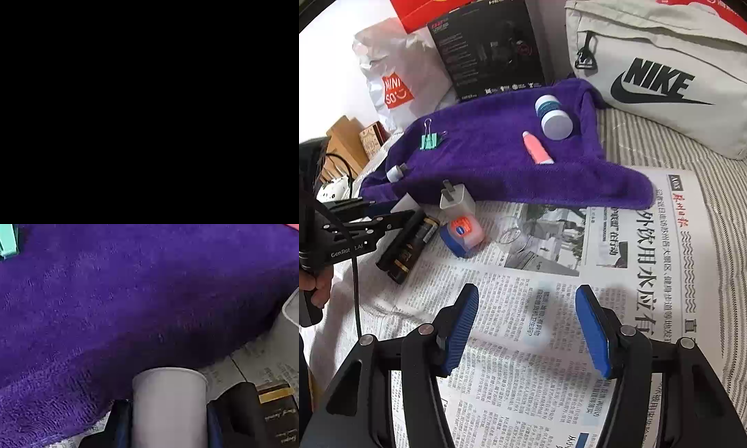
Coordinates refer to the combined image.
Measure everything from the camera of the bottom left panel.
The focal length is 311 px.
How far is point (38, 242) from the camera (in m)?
0.181
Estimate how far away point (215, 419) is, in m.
0.105
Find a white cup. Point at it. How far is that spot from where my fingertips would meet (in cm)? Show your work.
Where the fingertips would meet: pixel (168, 411), depth ~ 13.1 cm
White cup: pixel (170, 415), depth ~ 10.4 cm
Ahead = object depth - fingertip depth = 10.4 - 13.1 = -2.7 cm
Right of the fingertips ~ 0.1 cm
Down from the fingertips ~ -0.6 cm
Straight-line distance = sqrt(ahead**2 + right**2 + down**2) = sqrt((-2.7)**2 + 0.1**2 + (-0.6)**2) = 2.8 cm
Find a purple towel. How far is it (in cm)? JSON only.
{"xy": [93, 263], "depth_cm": 17.1}
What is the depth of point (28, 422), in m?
0.103
